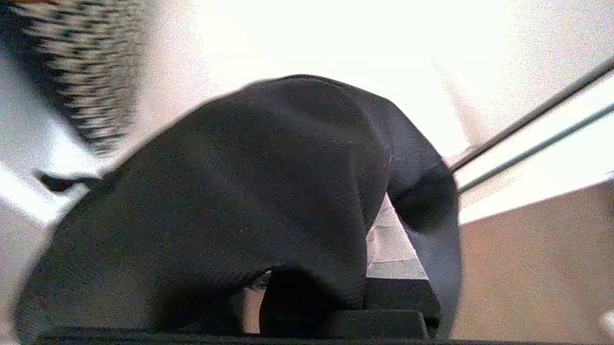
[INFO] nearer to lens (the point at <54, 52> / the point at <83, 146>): The point at <54, 52>.
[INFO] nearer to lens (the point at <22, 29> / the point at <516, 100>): The point at <22, 29>.
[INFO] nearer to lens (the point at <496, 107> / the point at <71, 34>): The point at <71, 34>.
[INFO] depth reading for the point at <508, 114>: 60.1 centimetres.
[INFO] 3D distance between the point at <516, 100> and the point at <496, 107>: 3.7 centimetres.
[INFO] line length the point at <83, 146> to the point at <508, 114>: 71.6 centimetres.
